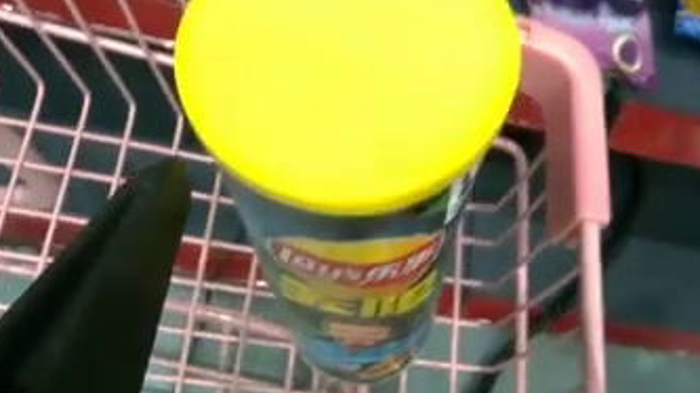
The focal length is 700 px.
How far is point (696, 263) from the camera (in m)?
1.027
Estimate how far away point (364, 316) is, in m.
0.200
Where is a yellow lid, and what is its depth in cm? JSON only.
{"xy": [350, 45], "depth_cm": 14.0}
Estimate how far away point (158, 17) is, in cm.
47.8
